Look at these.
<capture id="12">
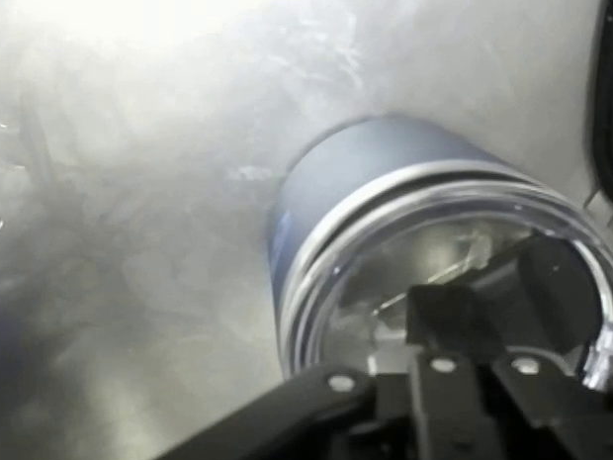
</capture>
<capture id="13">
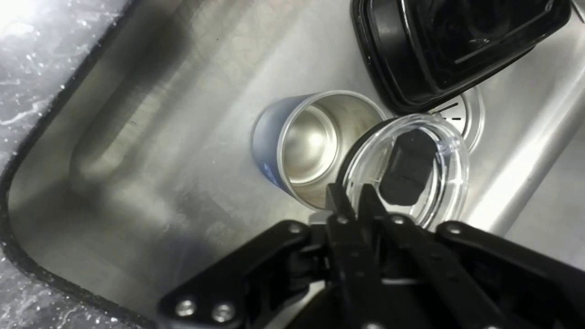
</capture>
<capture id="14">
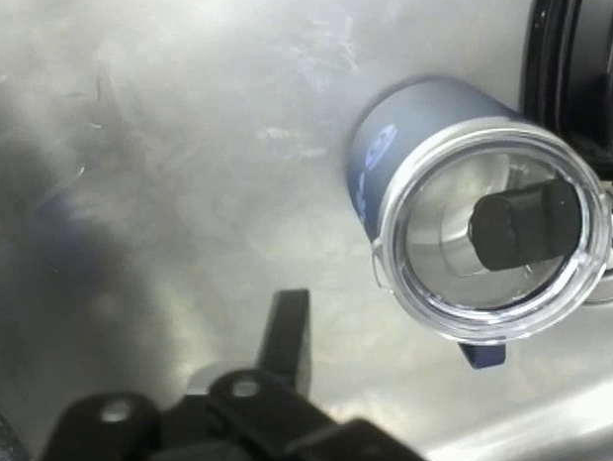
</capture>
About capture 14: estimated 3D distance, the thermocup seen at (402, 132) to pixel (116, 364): 198 millimetres
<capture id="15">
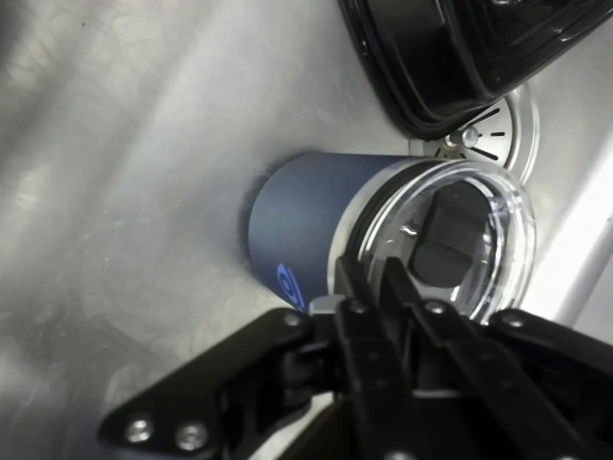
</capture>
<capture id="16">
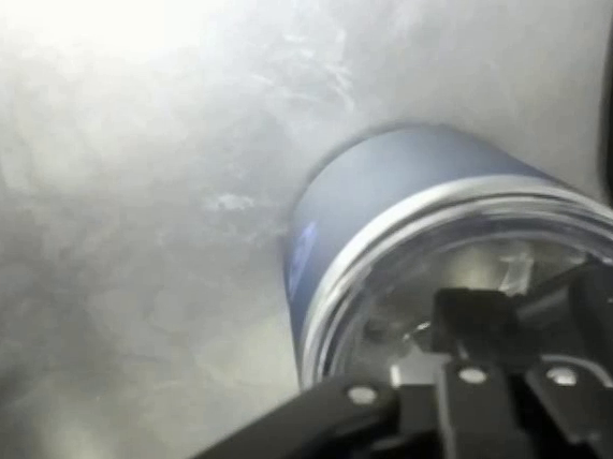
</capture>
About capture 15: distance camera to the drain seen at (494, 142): 350 millimetres
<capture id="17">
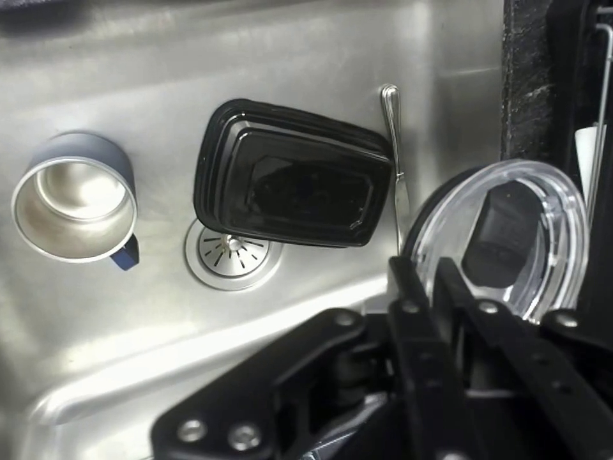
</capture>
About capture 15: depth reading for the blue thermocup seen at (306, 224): 211 millimetres
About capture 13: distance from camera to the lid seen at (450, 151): 200 millimetres
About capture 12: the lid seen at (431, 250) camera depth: 183 millimetres
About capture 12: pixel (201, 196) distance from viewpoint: 280 millimetres
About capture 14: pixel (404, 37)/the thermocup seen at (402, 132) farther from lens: pixel (404, 37)
